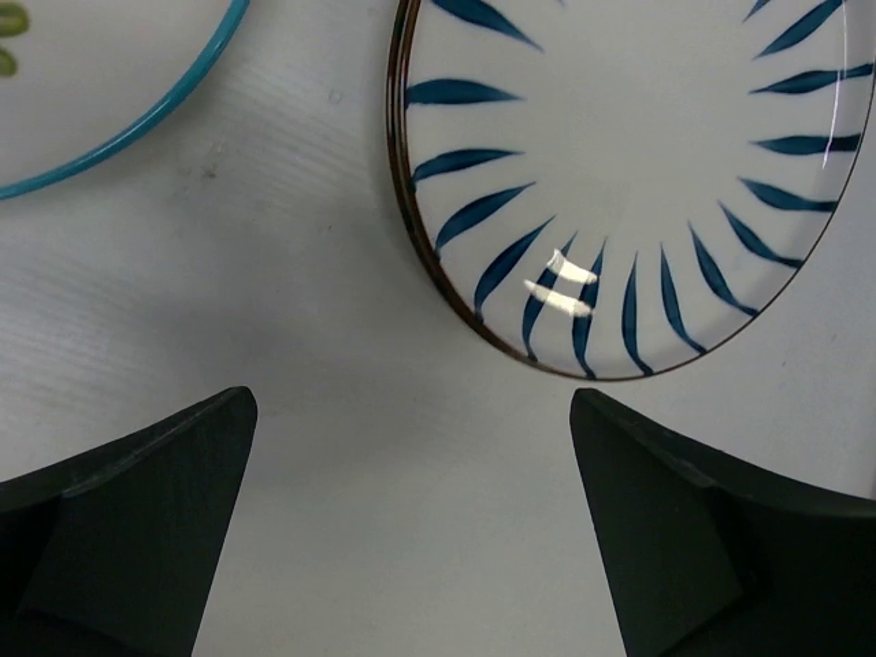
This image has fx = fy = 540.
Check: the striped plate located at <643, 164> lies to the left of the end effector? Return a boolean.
false
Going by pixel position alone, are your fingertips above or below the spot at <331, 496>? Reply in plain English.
The fingertips appear above the spot at <331, 496> in the photo.
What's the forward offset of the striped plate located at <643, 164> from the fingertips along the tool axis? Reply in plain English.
Along the tool axis, the striped plate located at <643, 164> sits beyond the tool tip by 102 mm.
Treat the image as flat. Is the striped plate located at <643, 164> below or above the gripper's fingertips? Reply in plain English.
In the image, the striped plate located at <643, 164> is above the gripper's fingertips.
